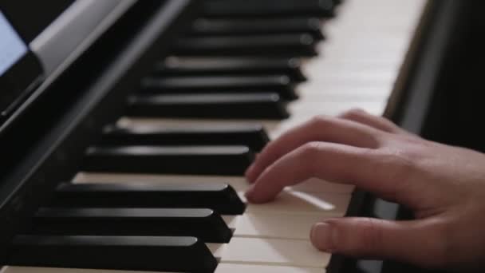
Do you think point <411, 99> or the black piano key at <131, 222> is closer to the camera? Format: JSON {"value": "black piano key at <131, 222>"}
Do you think point <27, 105> or point <360, 40> is closer to the camera? Format: JSON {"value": "point <27, 105>"}
Do you think point <326, 95> or the white piano key at <197, 180> is closer to the camera? Format: JSON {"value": "white piano key at <197, 180>"}
I'm wondering how far the white piano key at <197, 180> is from the black piano key at <131, 222>. I need it in m. Format: JSON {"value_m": 0.056}
